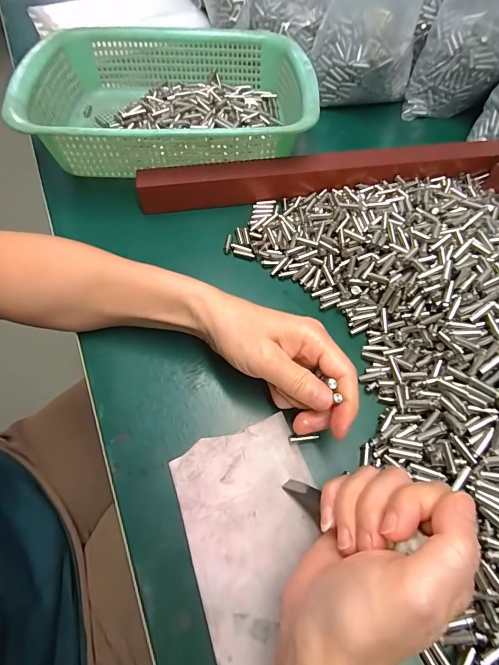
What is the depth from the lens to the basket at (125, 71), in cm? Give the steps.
Edges: (3, 101), (319, 101)
True size across the line of sight ~ 35.9 cm
Size in the image = 319 - 3 = 316 px
Focal length ~ 370 px
Depth = focal length * true size / size in the image = 370 * 35.9 / 316 = 42.0 cm
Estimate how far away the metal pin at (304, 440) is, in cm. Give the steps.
Edges: (288, 439), (318, 438)
True size across the line of sight ~ 2.1 cm
Size in the image = sqrt((318 - 288)**2 + (439 - 438)**2) = 30 px
Depth = focal length * true size / size in the image = 370 * 2.1 / 30 = 25.9 cm
